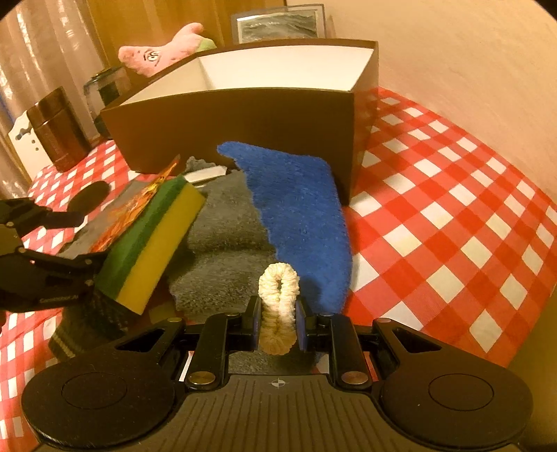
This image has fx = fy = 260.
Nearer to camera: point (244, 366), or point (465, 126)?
Point (244, 366).

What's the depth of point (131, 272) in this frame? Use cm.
Approx. 16.1 centimetres.

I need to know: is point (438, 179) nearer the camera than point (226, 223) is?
No.

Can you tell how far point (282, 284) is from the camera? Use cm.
Approx. 14.1 centimetres.

